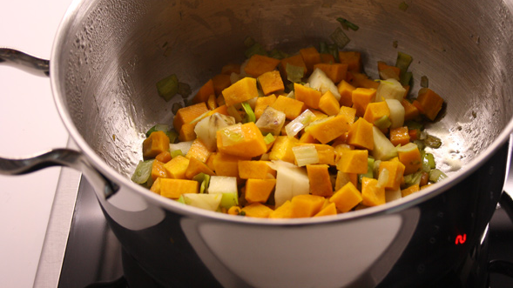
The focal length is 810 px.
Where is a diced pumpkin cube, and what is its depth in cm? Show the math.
Position in the image: (241, 140)
Edge pixels: (216, 136), (266, 144)
Span in pixels = sqrt((266 - 216)^2 + (144 - 136)^2) = 51 px
True span ≈ 2.9 cm
Depth = focal length * true span / span in pixels = 810 * 2.9 / 51 = 46.1 cm
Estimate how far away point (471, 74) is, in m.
0.480
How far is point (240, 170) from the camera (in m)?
0.453
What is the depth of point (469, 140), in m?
0.482
